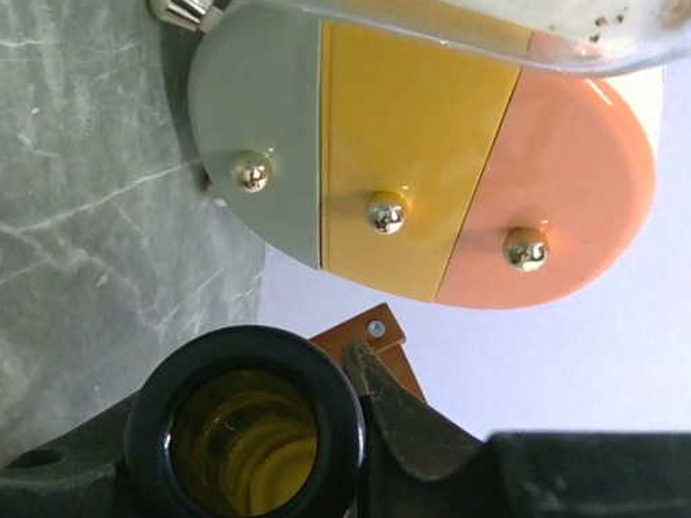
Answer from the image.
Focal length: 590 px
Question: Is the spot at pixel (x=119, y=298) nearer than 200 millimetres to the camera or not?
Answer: No

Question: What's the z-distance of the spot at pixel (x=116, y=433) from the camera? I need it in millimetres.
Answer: About 86 millimetres

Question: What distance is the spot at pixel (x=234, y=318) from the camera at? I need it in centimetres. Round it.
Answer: About 59 centimetres

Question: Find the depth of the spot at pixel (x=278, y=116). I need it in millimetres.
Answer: About 290 millimetres

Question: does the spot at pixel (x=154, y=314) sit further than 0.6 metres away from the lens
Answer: No

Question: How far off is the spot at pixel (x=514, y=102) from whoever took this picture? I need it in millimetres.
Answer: About 240 millimetres

